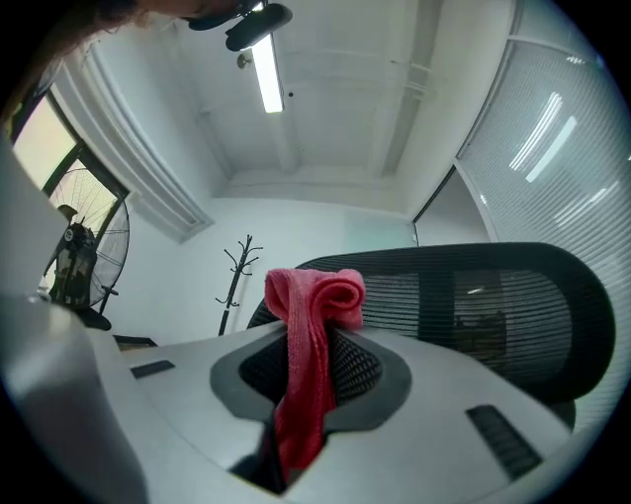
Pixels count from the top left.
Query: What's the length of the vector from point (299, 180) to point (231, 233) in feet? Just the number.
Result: 4.5
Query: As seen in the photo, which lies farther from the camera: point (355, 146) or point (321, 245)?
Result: point (355, 146)
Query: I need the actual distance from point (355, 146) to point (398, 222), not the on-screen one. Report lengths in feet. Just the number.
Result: 4.6
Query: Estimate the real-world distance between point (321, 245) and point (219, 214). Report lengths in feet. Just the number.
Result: 5.4
